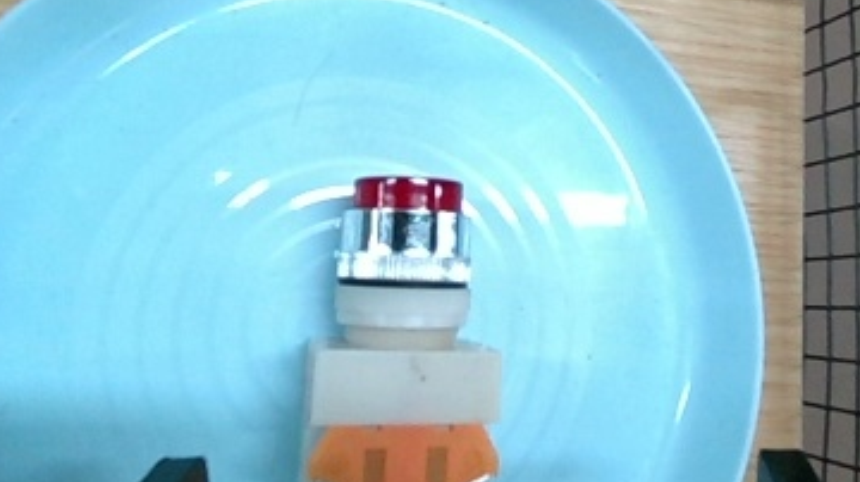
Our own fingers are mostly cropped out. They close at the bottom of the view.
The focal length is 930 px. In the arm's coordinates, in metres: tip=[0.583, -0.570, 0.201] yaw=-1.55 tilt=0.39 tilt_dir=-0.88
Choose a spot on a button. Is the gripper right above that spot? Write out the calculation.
Button: pixel (402, 402)
Where the gripper would land: (452, 442)
Gap right in the picture ~ -0.010 m
Gap up in the picture ~ 0.009 m
Picture right, in the arm's axes = (cos(yaw), sin(yaw)) = (cos(-1.55), sin(-1.55)) = (0.021, -1.000)
Picture up, in the arm's axes = (-sin(yaw), cos(yaw)) = (1.000, 0.021)
Move = gap right * picture right + gap up * picture up = -0.010 * (0.021, -1.000) + 0.009 * (1.000, 0.021) = (0.009, 0.010) m
New position = tip + move = (0.583, -0.570) + (0.009, 0.010) = (0.592, -0.560) m
Distance to move = sqrt(0.009**2 + 0.010**2) = 0.013 m
Lined up (within 0.02 m)? 0.013 < 0.02, so yes
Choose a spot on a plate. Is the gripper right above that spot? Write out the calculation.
Plate: pixel (39, 258)
Where the gripper would land: (452, 442)
Gap right in the picture ~ -0.083 m
Gap up in the picture ~ 0.041 m
Picture right, in the arm's axes = (cos(yaw), sin(yaw)) = (cos(-1.55), sin(-1.55)) = (0.021, -1.000)
Picture up, in the arm's axes = (-sin(yaw), cos(yaw)) = (1.000, 0.021)
Move = gap right * picture right + gap up * picture up = -0.083 * (0.021, -1.000) + 0.041 * (1.000, 0.021) = (0.039, 0.084) m
New position = tip + move = (0.583, -0.570) + (0.039, 0.084) = (0.622, -0.486) m
Distance to move = sqrt(0.039**2 + 0.084**2) = 0.093 m
Lined up (within 0.02 m)? 0.093 >= 0.02, so no
